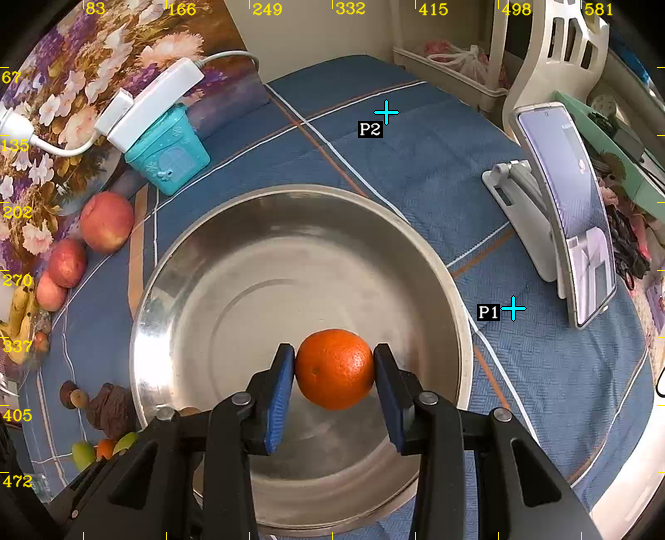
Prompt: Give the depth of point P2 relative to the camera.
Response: About 0.231m

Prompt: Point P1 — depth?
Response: About 0.147m

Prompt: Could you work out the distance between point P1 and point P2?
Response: About 0.234m

